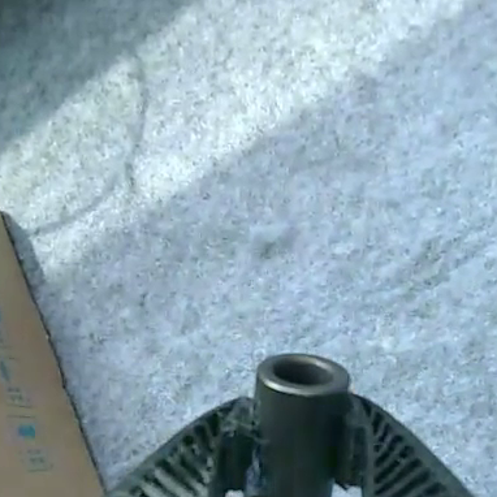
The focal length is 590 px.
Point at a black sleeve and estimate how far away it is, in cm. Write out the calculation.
Pixel: (293, 463)
Endpoints: (255, 444), (342, 457)
Span in pixels = √((342 − 255)² + (457 − 444)²) = 88 px
Physical span ≈ 1.7 cm
Distance = focal length × physical span / span in pixels = 590 × 1.7 / 88 = 11.4 cm
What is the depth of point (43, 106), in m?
0.25
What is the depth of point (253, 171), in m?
0.21
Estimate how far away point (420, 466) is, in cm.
10.0
